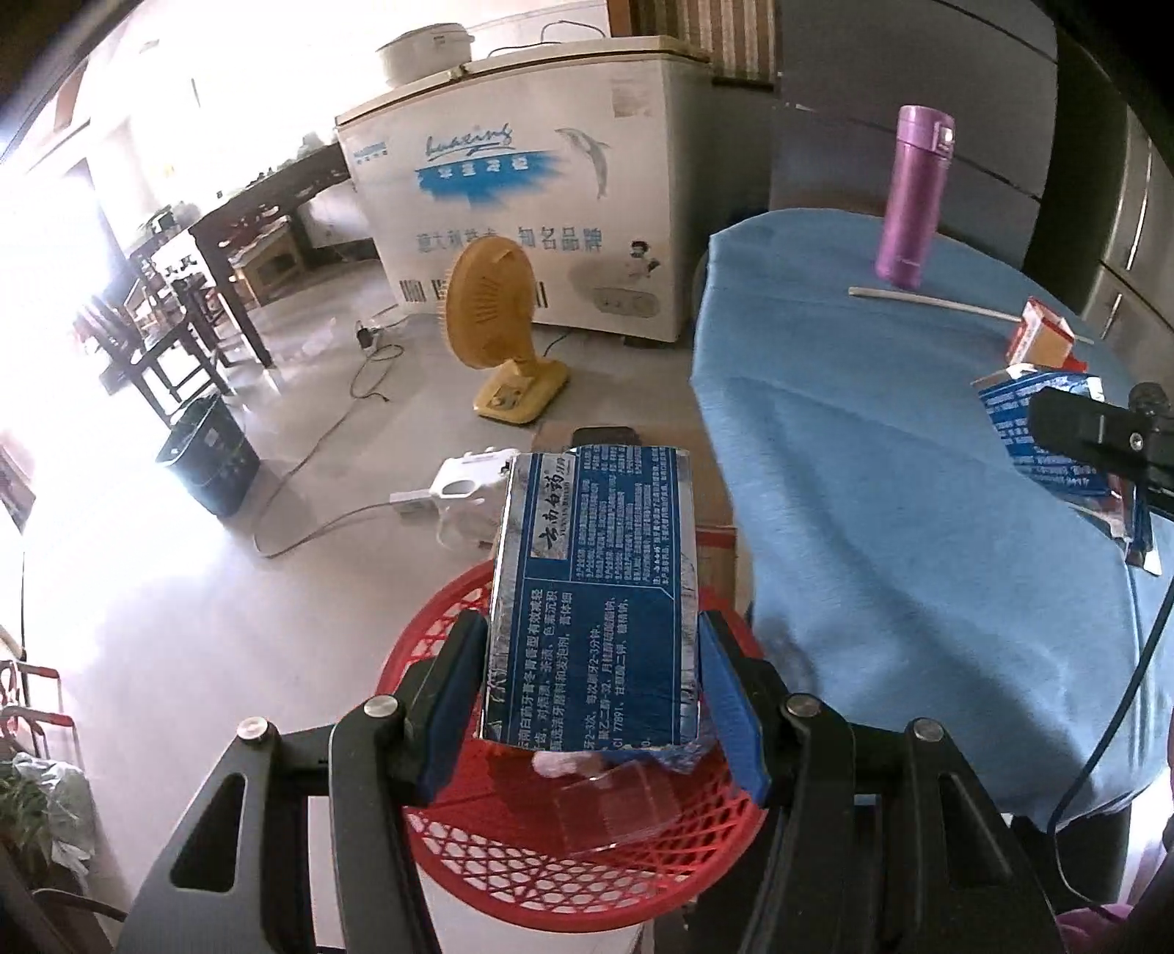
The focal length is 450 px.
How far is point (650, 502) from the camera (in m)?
0.13
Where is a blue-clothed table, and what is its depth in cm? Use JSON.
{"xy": [881, 478], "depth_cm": 23.8}
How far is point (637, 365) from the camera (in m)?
1.23
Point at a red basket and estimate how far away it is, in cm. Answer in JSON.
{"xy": [514, 867], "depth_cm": 21.7}
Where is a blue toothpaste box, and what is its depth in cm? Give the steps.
Pixel: (591, 595)
Edge pixels: (491, 597), (698, 596)
Size in pixels = √((698 - 491)² + (597 - 596)²) = 207 px
Physical size ≈ 5.5 cm
Depth = focal length · physical size / size in pixels = 450 · 5.5 / 207 = 12.0 cm
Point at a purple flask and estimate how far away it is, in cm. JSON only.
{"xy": [914, 199], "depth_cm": 29.3}
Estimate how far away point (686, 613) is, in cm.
11.3
